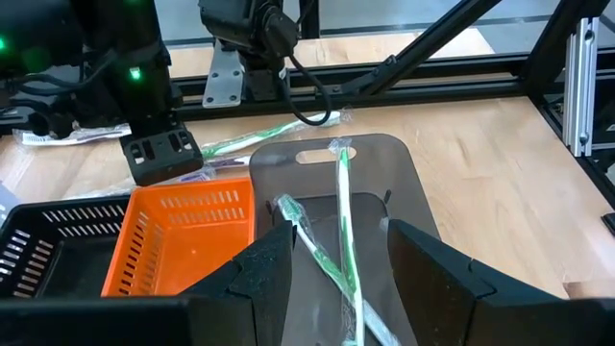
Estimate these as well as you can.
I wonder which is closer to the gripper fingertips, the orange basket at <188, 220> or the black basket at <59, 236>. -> orange basket
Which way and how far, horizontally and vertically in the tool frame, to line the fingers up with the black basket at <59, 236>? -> 261 mm left, 106 mm down
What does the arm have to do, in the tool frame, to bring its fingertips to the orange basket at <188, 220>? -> 133 mm left, 93 mm down, 181 mm forward
